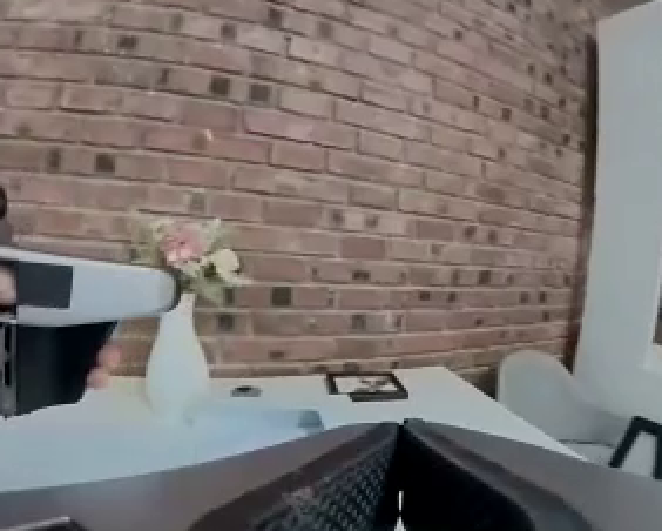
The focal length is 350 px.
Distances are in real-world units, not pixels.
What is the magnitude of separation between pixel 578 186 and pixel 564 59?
1.530ft

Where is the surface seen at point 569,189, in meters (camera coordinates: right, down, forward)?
(0.808, -0.257, 1.022)

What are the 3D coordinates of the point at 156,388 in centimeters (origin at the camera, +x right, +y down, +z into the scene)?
(-29.0, 20.1, 56.3)

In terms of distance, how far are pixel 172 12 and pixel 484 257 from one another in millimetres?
974

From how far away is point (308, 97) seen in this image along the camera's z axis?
2.426 ft

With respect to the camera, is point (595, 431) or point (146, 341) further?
point (595, 431)

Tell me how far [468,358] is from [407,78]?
790 millimetres

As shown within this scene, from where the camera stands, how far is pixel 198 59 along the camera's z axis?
0.66 meters

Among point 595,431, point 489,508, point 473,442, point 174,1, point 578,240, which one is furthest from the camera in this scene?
point 578,240

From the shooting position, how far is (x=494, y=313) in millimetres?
976

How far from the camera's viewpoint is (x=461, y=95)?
0.85m

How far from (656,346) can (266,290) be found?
136.2 centimetres

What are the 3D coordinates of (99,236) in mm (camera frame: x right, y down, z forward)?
(-456, -51, 661)

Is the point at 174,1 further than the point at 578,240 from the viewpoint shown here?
No

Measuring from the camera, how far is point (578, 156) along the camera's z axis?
1.02m

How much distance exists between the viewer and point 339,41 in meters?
0.74

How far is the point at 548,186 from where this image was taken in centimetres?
98.8

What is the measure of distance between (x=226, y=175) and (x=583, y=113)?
3.962 feet

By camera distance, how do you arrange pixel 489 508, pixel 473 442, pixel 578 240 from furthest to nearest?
pixel 578 240 → pixel 473 442 → pixel 489 508

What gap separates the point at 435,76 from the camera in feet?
2.69

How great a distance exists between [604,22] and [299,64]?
1.15 meters

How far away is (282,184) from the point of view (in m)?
0.75

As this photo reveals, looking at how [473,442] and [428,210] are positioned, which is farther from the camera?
[428,210]
